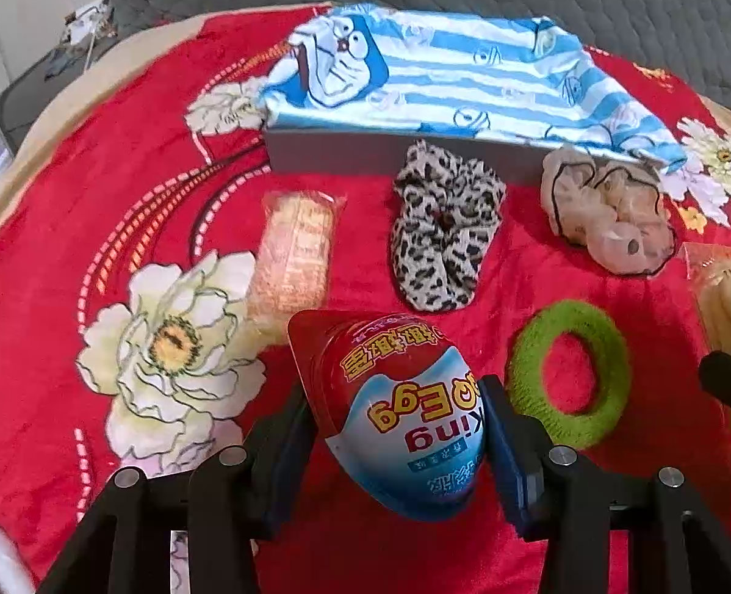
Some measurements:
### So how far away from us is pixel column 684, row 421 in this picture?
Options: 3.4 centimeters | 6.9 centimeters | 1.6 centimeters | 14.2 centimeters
14.2 centimeters

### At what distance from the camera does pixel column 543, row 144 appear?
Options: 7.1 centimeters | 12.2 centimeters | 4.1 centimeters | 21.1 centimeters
21.1 centimeters

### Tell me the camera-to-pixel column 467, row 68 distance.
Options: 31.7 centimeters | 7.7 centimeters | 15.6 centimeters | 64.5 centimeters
31.7 centimeters

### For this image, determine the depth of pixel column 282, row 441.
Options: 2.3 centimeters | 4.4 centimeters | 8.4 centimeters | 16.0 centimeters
8.4 centimeters

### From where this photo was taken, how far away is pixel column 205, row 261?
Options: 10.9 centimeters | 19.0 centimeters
19.0 centimeters

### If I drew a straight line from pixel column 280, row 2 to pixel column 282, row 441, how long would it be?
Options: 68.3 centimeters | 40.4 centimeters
68.3 centimeters

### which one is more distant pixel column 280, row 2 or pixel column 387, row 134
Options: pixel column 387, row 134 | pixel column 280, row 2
pixel column 280, row 2

